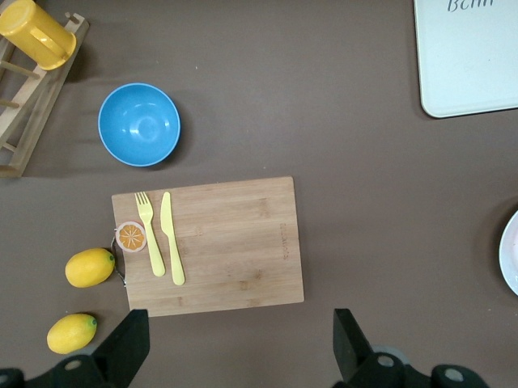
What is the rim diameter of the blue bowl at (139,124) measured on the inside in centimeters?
12.4
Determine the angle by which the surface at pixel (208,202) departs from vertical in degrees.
89
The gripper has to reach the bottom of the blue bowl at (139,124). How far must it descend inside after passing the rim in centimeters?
4.0
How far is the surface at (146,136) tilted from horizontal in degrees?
6
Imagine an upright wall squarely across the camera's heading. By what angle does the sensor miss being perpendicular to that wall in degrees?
5
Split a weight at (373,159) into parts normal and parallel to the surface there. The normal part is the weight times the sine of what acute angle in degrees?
90
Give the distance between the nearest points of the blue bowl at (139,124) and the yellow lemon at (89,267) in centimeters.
15.9
